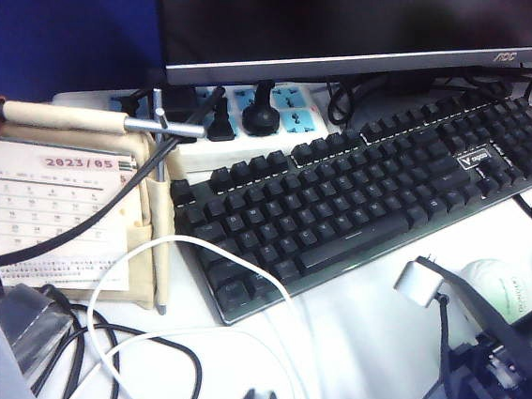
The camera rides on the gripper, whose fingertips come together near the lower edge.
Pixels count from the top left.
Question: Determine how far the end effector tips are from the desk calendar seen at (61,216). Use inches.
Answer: around 10.0 inches

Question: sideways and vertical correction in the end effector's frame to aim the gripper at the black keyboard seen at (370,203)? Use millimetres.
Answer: right by 71 millimetres / down by 98 millimetres

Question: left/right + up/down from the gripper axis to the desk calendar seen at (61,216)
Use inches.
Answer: left by 6.2 inches / down by 2.2 inches

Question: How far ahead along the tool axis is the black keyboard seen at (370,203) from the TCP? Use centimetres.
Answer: around 30.3 centimetres

